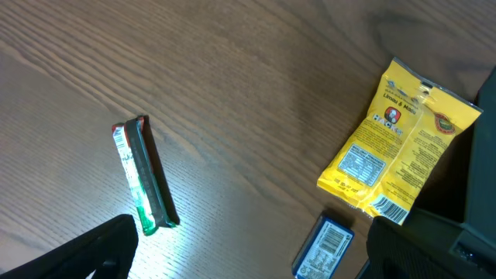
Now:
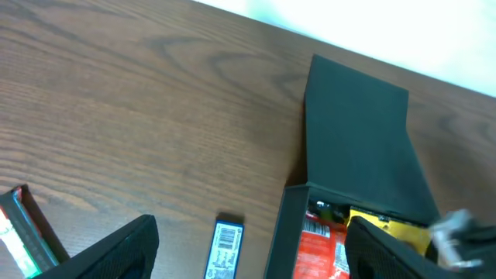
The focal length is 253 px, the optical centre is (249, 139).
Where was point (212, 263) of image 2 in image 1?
[309, 260]
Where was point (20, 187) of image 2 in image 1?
[143, 117]
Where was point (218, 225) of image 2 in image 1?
[326, 223]
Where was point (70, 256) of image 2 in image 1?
[173, 199]
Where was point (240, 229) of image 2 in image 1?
[350, 235]
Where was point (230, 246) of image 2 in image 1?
[333, 251]
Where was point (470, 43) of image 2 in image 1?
out of view
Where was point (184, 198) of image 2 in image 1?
[294, 178]
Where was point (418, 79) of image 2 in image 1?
out of view
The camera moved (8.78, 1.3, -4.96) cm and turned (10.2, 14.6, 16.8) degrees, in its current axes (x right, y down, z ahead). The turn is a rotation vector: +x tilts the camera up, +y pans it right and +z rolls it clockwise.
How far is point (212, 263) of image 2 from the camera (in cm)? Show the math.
Match in image 1: (309, 260)
Lens distortion: small
With the camera's turn undone = (309, 260) rotated by (-10.2, -14.6, -16.8) degrees = (287, 298)
Parallax in x = 287 - 212 = 75 px
Pixels from centre = 287 - 249 = 38 px
Depth = (focal length * move right - pixels from centre * move ahead) / parallax = (253 * 8.78 - 38 * (-4.96)) / 75 = (2221.34 - (-188.48)) / 75 = 2409.82 / 75 = 32.1 cm
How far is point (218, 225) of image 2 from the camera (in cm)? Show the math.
Match in image 1: (326, 223)
Lens distortion: small
With the camera's turn undone = (326, 223) rotated by (-10.2, -14.6, -16.8) degrees = (290, 252)
Parallax in x = 290 - 218 = 72 px
Pixels from centre = 290 - 249 = 41 px
Depth = (focal length * move right - pixels from centre * move ahead) / parallax = (253 * 8.78 - 41 * (-4.96)) / 72 = (2221.34 - (-203.36)) / 72 = 2424.7 / 72 = 33.7 cm
